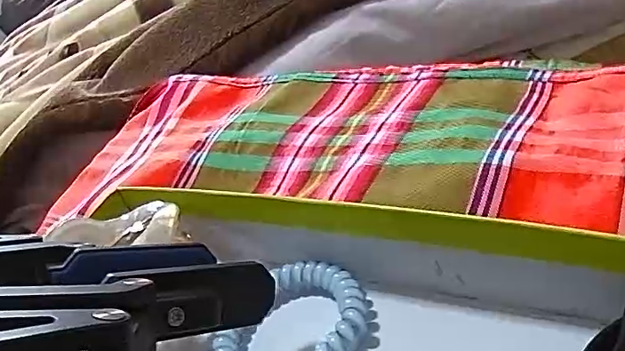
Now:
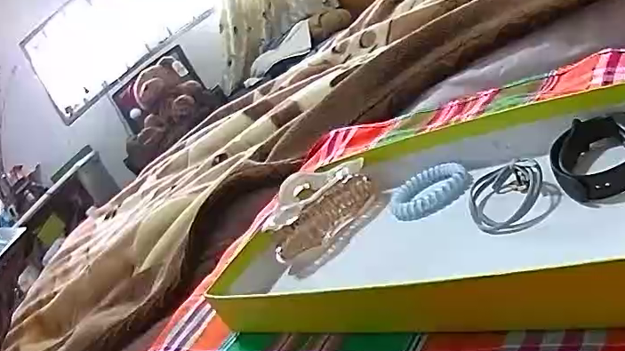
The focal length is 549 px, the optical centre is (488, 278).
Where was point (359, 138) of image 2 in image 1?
[205, 104]
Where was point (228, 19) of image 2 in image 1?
out of view
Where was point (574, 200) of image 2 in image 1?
out of view
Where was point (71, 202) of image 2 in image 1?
out of view
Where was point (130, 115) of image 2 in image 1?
out of view
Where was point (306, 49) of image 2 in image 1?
out of view
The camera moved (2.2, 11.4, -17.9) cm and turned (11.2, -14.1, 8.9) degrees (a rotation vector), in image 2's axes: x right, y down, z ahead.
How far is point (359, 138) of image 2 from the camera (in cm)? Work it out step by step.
In image 1: (205, 104)
Lens distortion: too large to triangulate
Depth ~ 50.7 cm
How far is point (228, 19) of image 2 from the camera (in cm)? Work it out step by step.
In image 1: out of view, so can't triangulate
Depth ~ 216.6 cm
